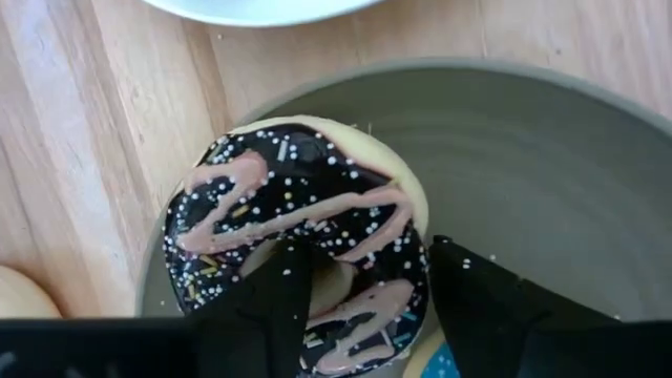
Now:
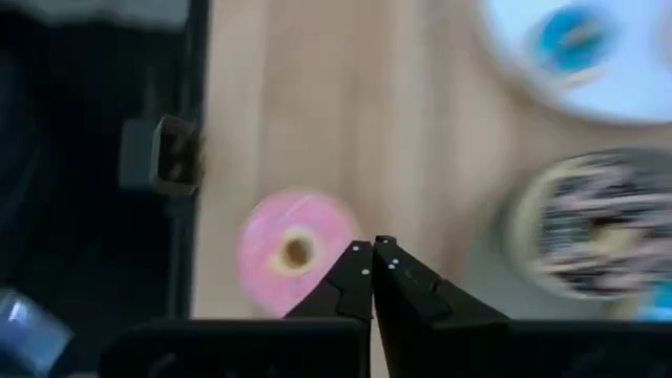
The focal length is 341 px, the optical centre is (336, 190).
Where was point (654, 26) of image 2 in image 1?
out of view
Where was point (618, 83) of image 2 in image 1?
out of view
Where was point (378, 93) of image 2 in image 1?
[25, 84]
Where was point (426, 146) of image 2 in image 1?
[108, 150]
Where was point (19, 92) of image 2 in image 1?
out of view
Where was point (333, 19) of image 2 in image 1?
out of view
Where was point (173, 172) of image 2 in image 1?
out of view
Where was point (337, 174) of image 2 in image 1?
[22, 223]
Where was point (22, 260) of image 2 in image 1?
out of view
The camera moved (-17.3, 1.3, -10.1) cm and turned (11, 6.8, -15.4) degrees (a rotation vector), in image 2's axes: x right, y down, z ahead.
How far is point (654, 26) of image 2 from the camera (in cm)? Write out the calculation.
In image 1: out of view, so can't triangulate
Depth ≈ 21.7 cm
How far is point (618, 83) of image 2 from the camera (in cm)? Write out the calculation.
In image 1: out of view, so can't triangulate
Depth ≈ 21.8 cm
